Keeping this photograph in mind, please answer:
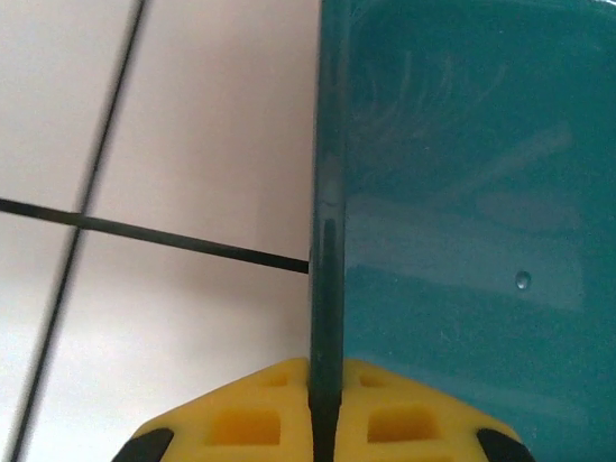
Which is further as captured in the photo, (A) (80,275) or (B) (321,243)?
(A) (80,275)

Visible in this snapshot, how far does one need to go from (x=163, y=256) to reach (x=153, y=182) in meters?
0.023

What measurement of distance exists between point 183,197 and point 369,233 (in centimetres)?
5.9

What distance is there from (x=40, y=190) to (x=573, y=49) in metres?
0.186

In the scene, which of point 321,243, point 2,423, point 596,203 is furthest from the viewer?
point 596,203

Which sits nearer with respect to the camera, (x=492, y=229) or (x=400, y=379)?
(x=400, y=379)

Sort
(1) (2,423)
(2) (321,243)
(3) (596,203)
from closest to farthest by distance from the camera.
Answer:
(2) (321,243) → (1) (2,423) → (3) (596,203)

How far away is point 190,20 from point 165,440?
5.13 inches

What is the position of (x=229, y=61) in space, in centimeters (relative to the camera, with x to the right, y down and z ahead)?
(-2.6, -5.6, 14.6)

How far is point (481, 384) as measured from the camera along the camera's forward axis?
139 mm

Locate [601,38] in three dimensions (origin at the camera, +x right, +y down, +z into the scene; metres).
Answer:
(0.109, -0.071, 0.161)

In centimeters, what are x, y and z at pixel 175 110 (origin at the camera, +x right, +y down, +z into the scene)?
(-4.2, -3.9, 14.1)

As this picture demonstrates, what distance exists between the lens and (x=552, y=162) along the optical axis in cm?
15.1

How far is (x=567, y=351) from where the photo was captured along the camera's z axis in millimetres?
144

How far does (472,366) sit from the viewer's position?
13.9 cm

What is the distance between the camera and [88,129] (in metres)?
0.135

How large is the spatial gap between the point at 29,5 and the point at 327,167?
120 millimetres

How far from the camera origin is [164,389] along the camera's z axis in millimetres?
131

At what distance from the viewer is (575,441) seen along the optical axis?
14.1 centimetres

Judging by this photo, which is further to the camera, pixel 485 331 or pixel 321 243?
pixel 485 331

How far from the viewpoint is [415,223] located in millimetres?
141

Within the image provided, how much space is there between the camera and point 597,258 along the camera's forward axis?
0.150 m
